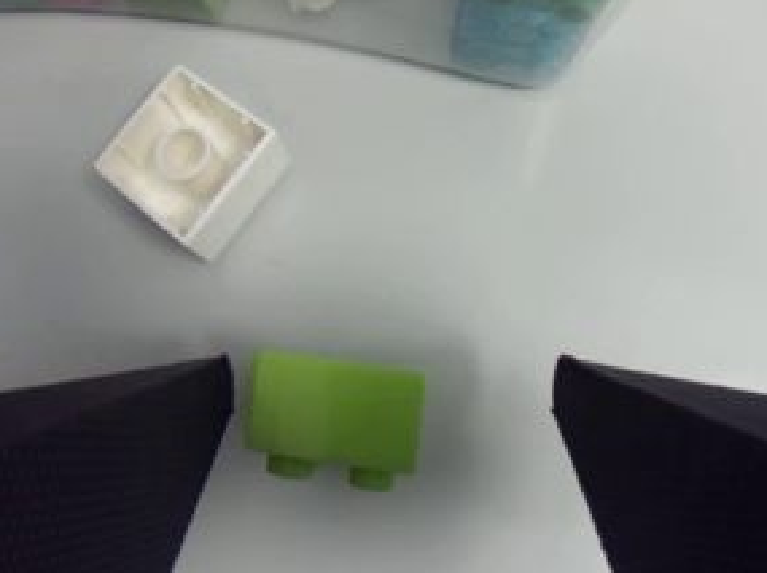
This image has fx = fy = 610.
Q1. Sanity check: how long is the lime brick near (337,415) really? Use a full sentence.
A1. Along its longest axis, the lime brick near (337,415) measures 3.1 cm.

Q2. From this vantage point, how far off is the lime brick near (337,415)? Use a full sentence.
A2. The depth of the lime brick near (337,415) is 10.5 cm.

